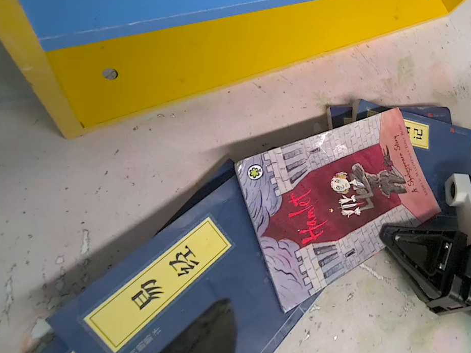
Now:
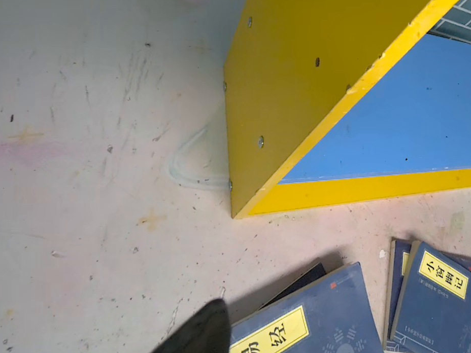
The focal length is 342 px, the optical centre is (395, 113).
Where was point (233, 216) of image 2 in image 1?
[65, 135]
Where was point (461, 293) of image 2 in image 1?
[422, 143]
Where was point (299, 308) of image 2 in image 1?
[206, 221]
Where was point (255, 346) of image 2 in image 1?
[152, 285]
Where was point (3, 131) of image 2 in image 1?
out of view
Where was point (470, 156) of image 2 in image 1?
out of view
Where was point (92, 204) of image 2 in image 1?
out of view
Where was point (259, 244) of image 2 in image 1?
[125, 161]
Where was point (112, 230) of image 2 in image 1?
out of view
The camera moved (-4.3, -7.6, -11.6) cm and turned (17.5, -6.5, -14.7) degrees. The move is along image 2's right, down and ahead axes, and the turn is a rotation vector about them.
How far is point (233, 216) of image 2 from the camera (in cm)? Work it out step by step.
Match in image 1: (65, 135)
Lens distortion: small, but non-square pixels can throw off triangulation
Depth by eye: about 39.9 cm
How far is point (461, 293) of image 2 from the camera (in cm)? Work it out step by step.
Match in image 1: (422, 143)
Lens distortion: small, but non-square pixels can throw off triangulation
Depth by eye: about 52.0 cm
